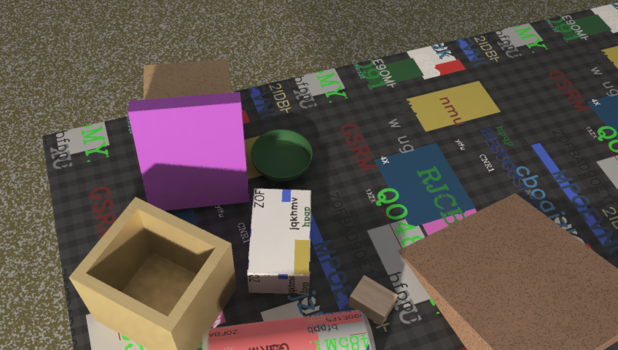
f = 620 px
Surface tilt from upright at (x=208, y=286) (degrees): 0
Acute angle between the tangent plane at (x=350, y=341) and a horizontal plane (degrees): 1
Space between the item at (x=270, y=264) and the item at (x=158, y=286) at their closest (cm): 1.1
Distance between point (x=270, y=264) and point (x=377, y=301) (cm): 9.3
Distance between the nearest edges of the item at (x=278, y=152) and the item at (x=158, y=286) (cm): 10.8
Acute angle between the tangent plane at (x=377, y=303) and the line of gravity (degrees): 90
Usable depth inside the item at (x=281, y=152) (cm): 1.1
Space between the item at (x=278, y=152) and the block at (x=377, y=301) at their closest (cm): 12.0
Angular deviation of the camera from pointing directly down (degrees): 36
